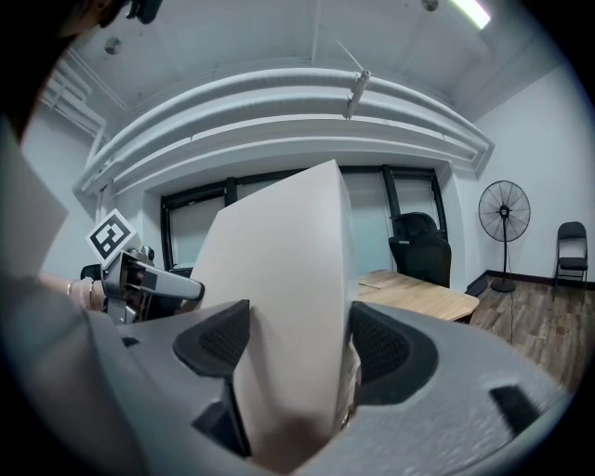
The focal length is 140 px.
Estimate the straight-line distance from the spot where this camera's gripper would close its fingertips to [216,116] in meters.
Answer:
1.198

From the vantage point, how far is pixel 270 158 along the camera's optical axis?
106.8cm

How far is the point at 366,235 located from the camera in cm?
141.0

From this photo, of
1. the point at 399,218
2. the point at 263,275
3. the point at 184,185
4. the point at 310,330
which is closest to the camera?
the point at 310,330

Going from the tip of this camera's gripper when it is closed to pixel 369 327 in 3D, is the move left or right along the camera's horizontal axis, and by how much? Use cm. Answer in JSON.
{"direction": "right", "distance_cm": 4.4}

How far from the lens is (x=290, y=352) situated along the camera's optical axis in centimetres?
6.8

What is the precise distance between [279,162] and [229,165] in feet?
1.432

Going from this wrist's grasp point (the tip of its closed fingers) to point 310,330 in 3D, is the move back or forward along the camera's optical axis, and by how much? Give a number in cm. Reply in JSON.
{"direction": "back", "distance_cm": 3.6}

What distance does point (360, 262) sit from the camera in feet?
4.571

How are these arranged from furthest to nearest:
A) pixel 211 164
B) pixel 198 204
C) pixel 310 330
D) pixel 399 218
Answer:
pixel 198 204, pixel 211 164, pixel 399 218, pixel 310 330

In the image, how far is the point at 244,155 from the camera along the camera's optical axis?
102.1 cm

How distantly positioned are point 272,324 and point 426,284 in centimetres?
93.8

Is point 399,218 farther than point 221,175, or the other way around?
point 221,175

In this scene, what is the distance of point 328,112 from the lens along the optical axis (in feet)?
2.756

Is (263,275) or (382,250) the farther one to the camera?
(382,250)

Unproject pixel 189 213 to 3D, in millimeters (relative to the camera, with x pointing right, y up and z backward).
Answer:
(-1220, 242, -1309)

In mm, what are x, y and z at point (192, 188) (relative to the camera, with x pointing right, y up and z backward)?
(-1165, 514, -1276)

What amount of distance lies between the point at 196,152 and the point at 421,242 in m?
1.837

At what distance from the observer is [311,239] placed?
0.328 ft

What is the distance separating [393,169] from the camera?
4.467ft

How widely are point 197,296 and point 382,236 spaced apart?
1649mm

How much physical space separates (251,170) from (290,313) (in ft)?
4.574

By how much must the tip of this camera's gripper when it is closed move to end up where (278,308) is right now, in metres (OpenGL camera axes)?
(-0.007, 0.005, 0.021)

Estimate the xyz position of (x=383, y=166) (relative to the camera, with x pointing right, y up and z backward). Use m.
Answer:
(0.949, 0.773, -1.354)

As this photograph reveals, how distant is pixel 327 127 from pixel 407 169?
1.140 m

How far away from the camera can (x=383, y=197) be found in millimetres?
1435

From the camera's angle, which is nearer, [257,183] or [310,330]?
[310,330]
